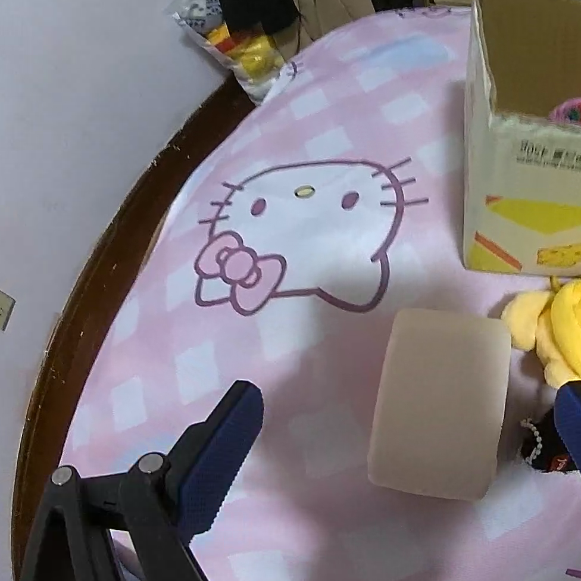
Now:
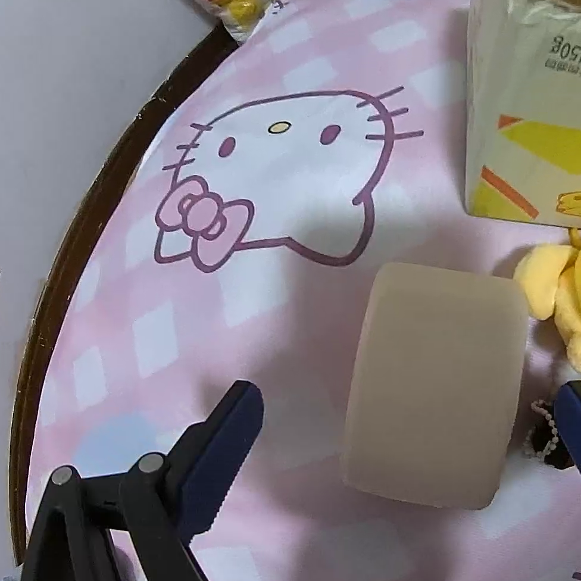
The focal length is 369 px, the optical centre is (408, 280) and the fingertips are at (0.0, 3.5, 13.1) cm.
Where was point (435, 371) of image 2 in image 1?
[442, 389]
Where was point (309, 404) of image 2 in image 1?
[338, 423]
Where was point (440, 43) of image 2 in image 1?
[442, 116]
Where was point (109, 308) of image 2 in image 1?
[150, 343]
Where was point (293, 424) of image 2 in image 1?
[326, 440]
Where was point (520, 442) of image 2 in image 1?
[511, 453]
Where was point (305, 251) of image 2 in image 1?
[332, 300]
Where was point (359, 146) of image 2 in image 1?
[375, 212]
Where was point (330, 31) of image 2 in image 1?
[345, 101]
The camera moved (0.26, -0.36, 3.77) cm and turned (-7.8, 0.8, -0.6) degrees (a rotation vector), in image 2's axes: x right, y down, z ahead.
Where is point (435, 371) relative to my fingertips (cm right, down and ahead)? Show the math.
In image 1: (442, 389)
Lens distortion: too large to triangulate
Depth ≈ 10.4 cm
Right of the camera = (x - centre x) · depth / focal length = (435 - 408) · 10.4 / 369 = 0.8 cm
Down from the camera = (y - centre y) · depth / focal length = (371 - 280) · 10.4 / 369 = 2.6 cm
From the fingertips = (right, down, depth) - fingertips = (0.8, 2.6, 10.4) - (0.0, 3.5, 13.1) = (0.8, -0.9, -2.7) cm
If I closed now, would that point be between the fingertips? maybe
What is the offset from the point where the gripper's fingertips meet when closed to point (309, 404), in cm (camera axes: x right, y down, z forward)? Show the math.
In image 1: (338, 423)
Lens distortion: too large to triangulate
Depth ≈ 14.8 cm
Right of the camera ≈ -4.3 cm
Down from the camera ≈ 5.3 cm
From the fingertips = (right, down, depth) - fingertips = (-4.3, 5.3, 14.8) - (0.0, 3.5, 13.1) = (-4.3, 1.8, 1.7) cm
If I closed now, would that point be between the fingertips? no
